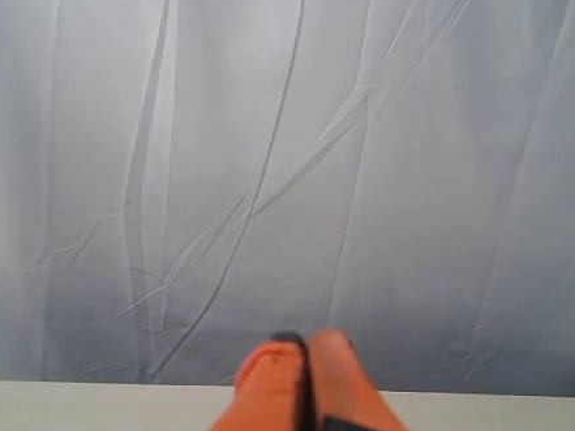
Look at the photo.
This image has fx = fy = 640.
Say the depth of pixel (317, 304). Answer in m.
0.995
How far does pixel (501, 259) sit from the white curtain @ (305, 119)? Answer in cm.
39.7
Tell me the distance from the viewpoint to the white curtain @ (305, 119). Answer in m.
0.888
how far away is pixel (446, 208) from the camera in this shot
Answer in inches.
38.3
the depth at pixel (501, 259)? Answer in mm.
1017
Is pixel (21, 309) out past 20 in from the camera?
yes
